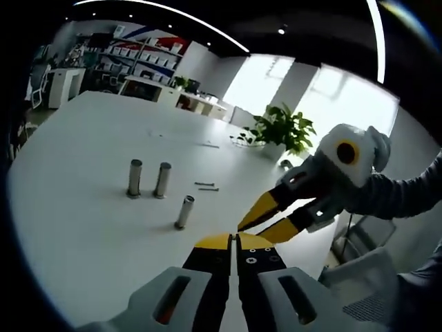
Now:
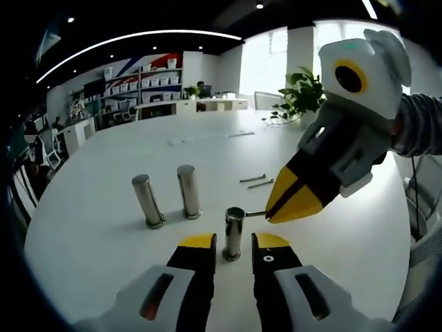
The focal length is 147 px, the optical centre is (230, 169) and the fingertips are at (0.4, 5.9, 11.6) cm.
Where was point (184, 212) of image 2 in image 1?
[154, 192]
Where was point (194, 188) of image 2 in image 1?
[167, 179]
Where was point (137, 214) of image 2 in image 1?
[118, 183]
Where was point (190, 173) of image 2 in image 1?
[168, 169]
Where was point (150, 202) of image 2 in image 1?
[137, 180]
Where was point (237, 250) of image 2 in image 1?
[184, 223]
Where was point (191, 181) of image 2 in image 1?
[167, 175]
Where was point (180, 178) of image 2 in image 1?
[161, 170]
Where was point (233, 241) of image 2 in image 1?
[183, 217]
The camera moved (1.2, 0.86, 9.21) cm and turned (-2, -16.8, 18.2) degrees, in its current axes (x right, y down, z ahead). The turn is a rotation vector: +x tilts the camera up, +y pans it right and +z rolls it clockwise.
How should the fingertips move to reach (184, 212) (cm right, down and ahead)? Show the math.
In image 1: (154, 192)
Lens distortion: too large to triangulate
Depth ≈ 17.7 cm
Right of the camera ≈ -5.9 cm
Down from the camera ≈ 5.6 cm
From the fingertips = (right, down, depth) - fingertips = (-5.9, 5.6, 17.7) - (0.4, 5.9, 11.6) = (-6.3, -0.3, 6.1) cm
Between the fingers? no
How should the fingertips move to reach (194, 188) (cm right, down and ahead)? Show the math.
In image 1: (167, 179)
Lens distortion: too large to triangulate
Depth ≈ 15.4 cm
Right of the camera ≈ -3.9 cm
Down from the camera ≈ 2.1 cm
From the fingertips = (right, down, depth) - fingertips = (-3.9, 2.1, 15.4) - (0.4, 5.9, 11.6) = (-4.3, -3.8, 3.8) cm
Between the fingers? no
